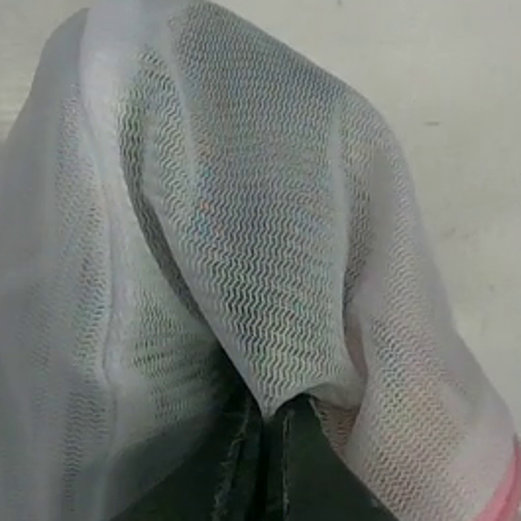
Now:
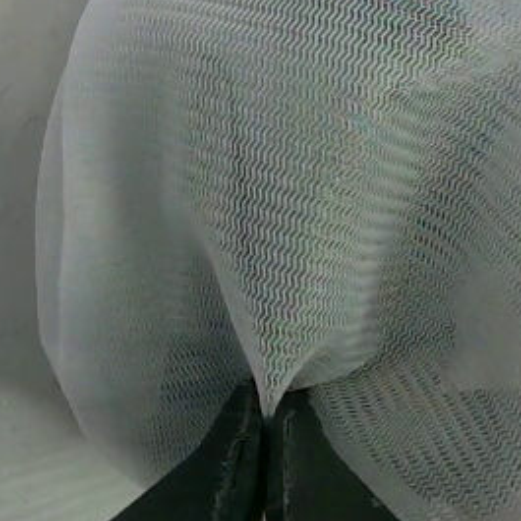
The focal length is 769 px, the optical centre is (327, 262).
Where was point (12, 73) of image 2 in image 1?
out of view
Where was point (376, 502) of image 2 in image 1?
on the gripper
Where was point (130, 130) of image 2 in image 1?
out of view
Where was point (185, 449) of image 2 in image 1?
on the gripper
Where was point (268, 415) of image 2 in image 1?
on the gripper
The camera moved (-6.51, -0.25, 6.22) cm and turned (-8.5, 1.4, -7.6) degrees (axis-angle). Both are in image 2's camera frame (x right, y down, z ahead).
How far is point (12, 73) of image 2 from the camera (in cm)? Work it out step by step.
Match in image 1: out of view, so can't triangulate
Depth ≈ 16.4 cm
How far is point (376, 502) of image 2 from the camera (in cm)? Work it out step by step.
Match in image 1: it moves with the camera, so can't triangulate
Depth ≈ 8.7 cm
